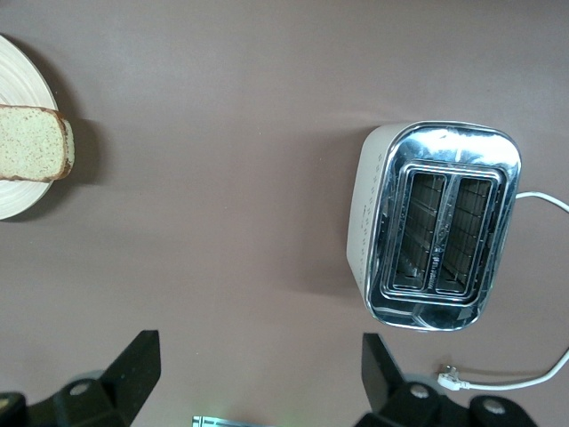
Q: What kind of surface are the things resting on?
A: A plain, smooth greyish-beige surface
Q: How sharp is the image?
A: Mostly clear and in focus
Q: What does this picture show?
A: A view from above of a white and chrome two-slot toaster with a white cord, a slice of bread on a white plate at the left, and two dark gripper fingers at the bottom.
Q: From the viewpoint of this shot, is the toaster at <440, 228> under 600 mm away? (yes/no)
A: Yes
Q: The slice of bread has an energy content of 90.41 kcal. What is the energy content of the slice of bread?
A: 90.41 kcal
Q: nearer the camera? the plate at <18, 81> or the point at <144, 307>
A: The plate at <18, 81>.
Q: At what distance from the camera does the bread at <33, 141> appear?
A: Close to 508 mm.
